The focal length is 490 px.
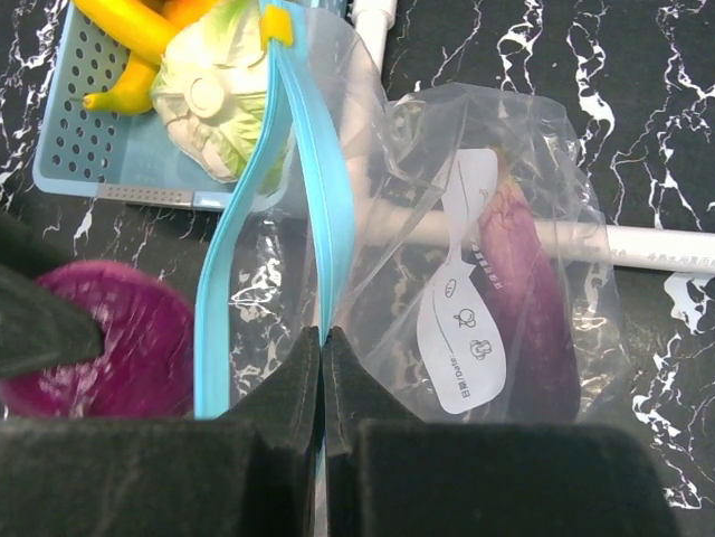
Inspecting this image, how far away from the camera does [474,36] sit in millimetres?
378

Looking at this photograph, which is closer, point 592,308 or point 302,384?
point 302,384

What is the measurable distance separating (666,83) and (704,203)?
8.6 centimetres

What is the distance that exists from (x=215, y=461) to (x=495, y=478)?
0.061ft

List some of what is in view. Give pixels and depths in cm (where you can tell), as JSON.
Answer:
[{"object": "purple eggplant", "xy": [528, 308]}, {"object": "white-green cabbage", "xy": [213, 107], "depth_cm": 32.9}, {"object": "yellow banana", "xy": [126, 31], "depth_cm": 36.3}, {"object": "zip-top bag", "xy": [513, 145]}]

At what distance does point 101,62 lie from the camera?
391 millimetres

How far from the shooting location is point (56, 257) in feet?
0.63

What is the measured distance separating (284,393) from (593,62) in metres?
0.36

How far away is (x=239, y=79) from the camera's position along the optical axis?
326mm

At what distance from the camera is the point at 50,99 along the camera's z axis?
1.163ft

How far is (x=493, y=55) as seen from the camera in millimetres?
372

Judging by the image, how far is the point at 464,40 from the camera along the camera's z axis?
37.9 cm

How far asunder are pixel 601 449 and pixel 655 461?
0.34 meters

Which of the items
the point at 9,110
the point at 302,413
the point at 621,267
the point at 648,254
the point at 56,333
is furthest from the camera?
the point at 9,110

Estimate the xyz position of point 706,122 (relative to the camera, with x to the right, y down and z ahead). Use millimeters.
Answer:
(230, -96, 332)

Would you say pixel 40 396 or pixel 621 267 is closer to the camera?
pixel 40 396

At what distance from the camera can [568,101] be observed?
35.4 centimetres

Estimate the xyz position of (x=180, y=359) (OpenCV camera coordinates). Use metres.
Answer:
(-0.064, 0.033, 0.171)
